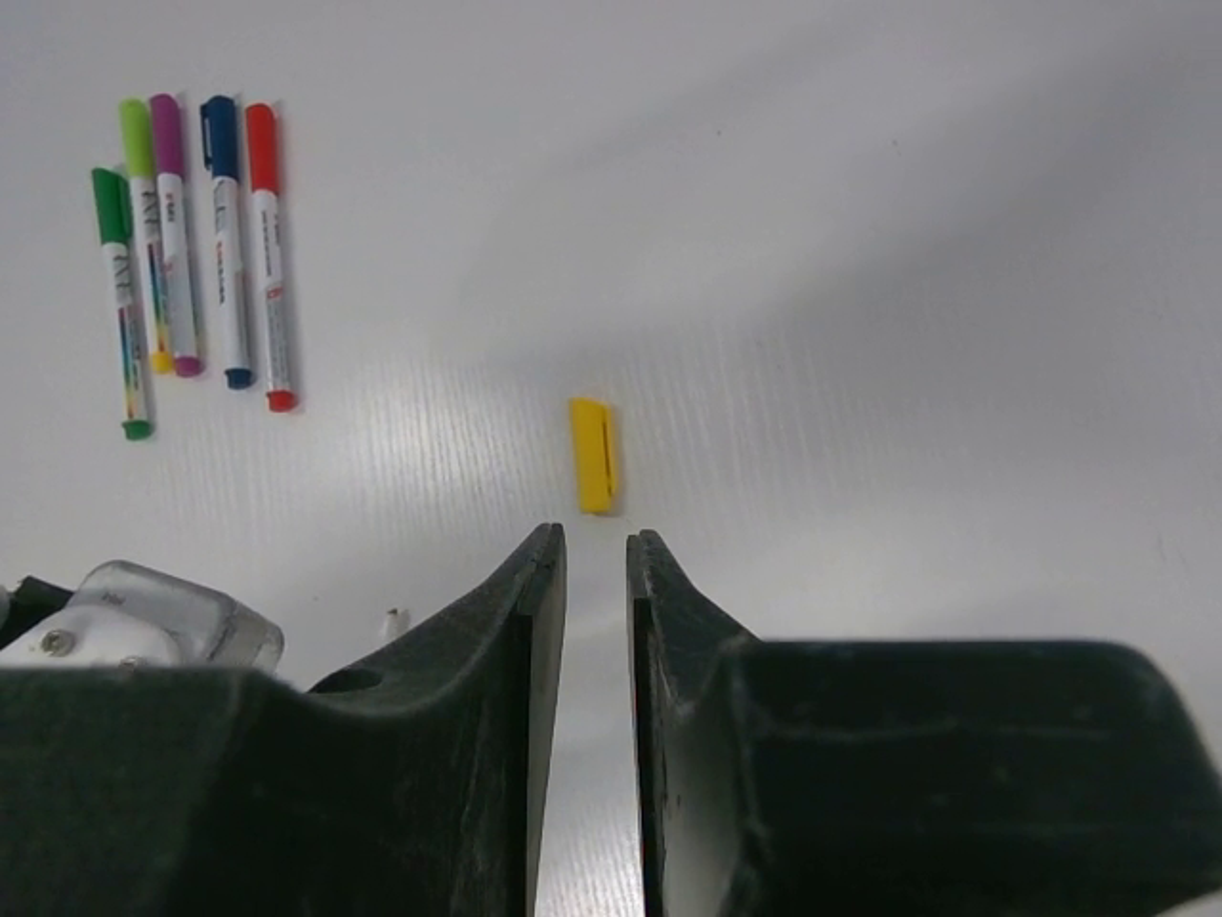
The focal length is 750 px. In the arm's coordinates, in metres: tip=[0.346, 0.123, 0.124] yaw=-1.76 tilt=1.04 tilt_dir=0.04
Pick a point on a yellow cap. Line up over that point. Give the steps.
Yellow cap: at (592, 419)
Where the gripper would land: (740, 539)
Offset right in the image ≈ -0.051 m
Offset up in the image ≈ 0.043 m
Image right, in the arm's axes = (cos(yaw), sin(yaw)) = (cos(-1.76), sin(-1.76)) = (-0.188, -0.982)
Image up, in the arm's axes = (-sin(yaw), cos(yaw)) = (0.982, -0.188)
Move = offset right × image right + offset up × image up = -0.051 × (-0.188, -0.982) + 0.043 × (0.982, -0.188) = (0.052, 0.042) m
Target = tip + move = (0.346, 0.123) + (0.052, 0.042) = (0.398, 0.165) m
Distance to move = √(0.052² + 0.042²) = 0.067 m
Lined up already (within 0.02 m)? 0.067 ≥ 0.02, so no
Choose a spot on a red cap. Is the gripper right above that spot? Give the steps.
Red cap: at (260, 119)
Where the gripper would land: (740, 539)
Offset right in the image ≈ -0.214 m
Offset up in the image ≈ 0.189 m
Image right, in the arm's axes = (cos(yaw), sin(yaw)) = (cos(-1.76), sin(-1.76)) = (-0.188, -0.982)
Image up, in the arm's axes = (-sin(yaw), cos(yaw)) = (0.982, -0.188)
Move = offset right × image right + offset up × image up = -0.214 × (-0.188, -0.982) + 0.189 × (0.982, -0.188) = (0.226, 0.175) m
Target = tip + move = (0.346, 0.123) + (0.226, 0.175) = (0.572, 0.298) m
Distance to move = √(0.226² + 0.175²) = 0.286 m
Lined up (within 0.02 m)? 0.286 ≥ 0.02, so no
